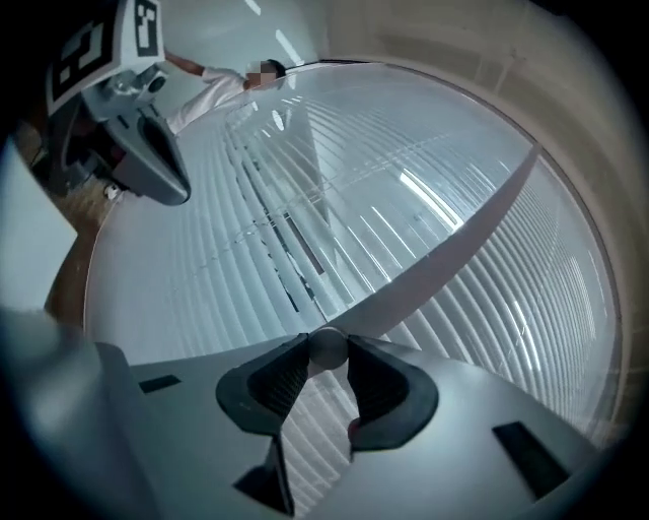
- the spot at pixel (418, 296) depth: 11.7 cm
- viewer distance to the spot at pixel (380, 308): 11.7 cm
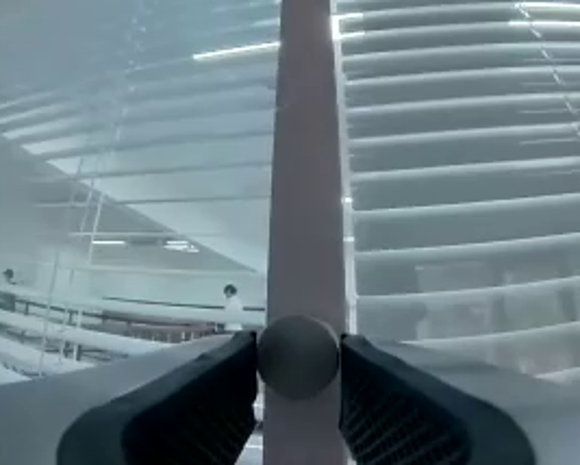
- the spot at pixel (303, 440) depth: 13.0 cm
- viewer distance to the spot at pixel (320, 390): 12.5 cm
